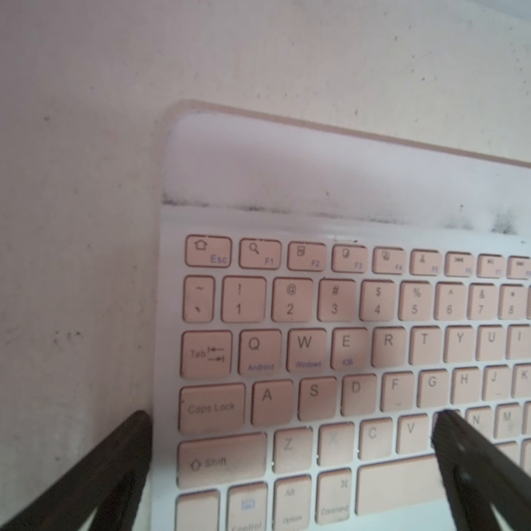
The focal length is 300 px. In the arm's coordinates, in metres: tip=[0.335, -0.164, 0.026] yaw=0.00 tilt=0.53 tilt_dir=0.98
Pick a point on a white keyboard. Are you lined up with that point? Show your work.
White keyboard: at (387, 282)
Where the gripper would land: (284, 412)
Error right in the image ≈ 0.040 m
Error up in the image ≈ 0.042 m
Image right, in the arm's axes = (cos(yaw), sin(yaw)) = (cos(0.00), sin(0.00)) = (1.000, 0.000)
Image up, in the arm's axes = (-sin(yaw), cos(yaw)) = (0.000, 1.000)
Move = error right * image right + error up * image up = 0.040 * (1.000, 0.000) + 0.042 * (0.000, 1.000) = (0.040, 0.042) m
New position = tip + move = (0.335, -0.164) + (0.040, 0.042) = (0.375, -0.122) m
Length of the move = sqrt(0.040^2 + 0.042^2) = 0.058 m
Lined up (within 0.02 m)? 0.058 >= 0.02, so no
